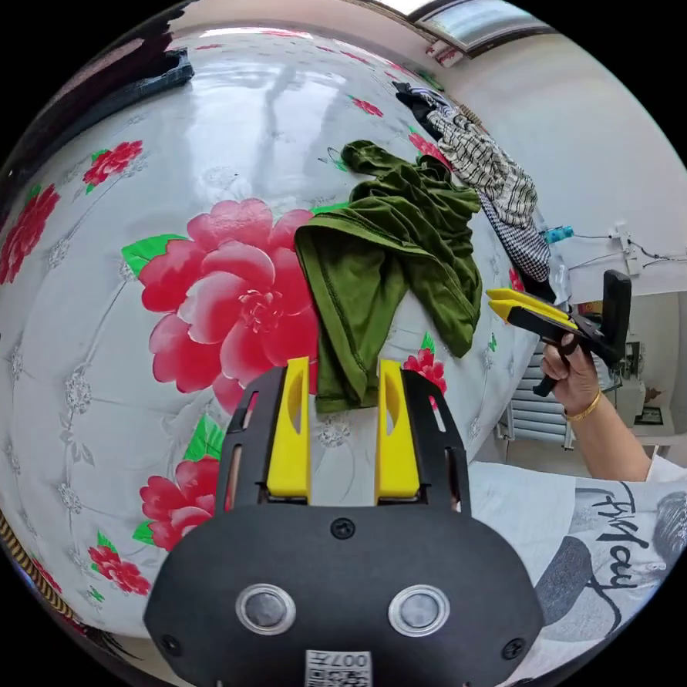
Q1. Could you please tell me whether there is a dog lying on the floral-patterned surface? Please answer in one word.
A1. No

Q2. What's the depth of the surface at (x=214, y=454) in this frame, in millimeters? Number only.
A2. 147

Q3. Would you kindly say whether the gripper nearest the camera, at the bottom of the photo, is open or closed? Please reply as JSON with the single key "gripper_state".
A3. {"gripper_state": "open"}

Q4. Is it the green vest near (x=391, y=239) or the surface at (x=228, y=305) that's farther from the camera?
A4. green vest near (x=391, y=239)

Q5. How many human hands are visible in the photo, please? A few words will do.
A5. One hand

